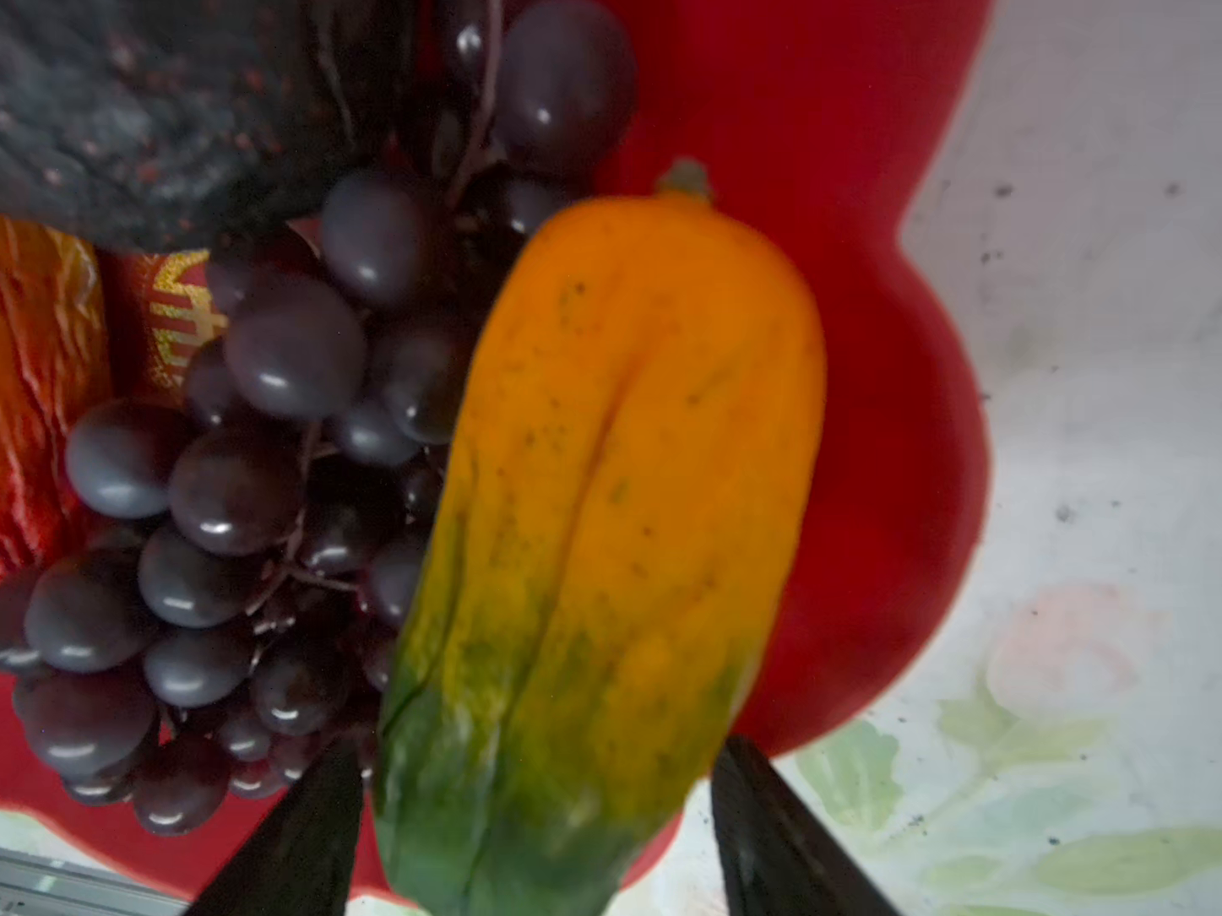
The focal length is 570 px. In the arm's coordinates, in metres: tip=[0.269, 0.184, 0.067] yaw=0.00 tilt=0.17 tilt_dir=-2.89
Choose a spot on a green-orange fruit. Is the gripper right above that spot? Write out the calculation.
Green-orange fruit: pixel (617, 479)
Spot straight below the gripper: (540, 762)
Offset right in the picture ≈ 0.009 m
Offset up in the picture ≈ 0.056 m
Picture right, in the arm's axes = (cos(yaw), sin(yaw)) = (cos(0.00), sin(0.00)) = (1.000, 0.000)
Picture up, in the arm's axes = (-sin(yaw), cos(yaw)) = (0.000, 1.000)
Move = offset right · picture right + offset up · picture up = 0.009 · (1.000, 0.000) + 0.056 · (0.000, 1.000) = (0.009, 0.056) m
Target = tip + move = (0.269, 0.184) + (0.009, 0.056) = (0.278, 0.240) m
Length of the move = √(0.009² + 0.056²) = 0.057 m
Lined up (within 0.02 m)? 0.057 ≥ 0.02, so no
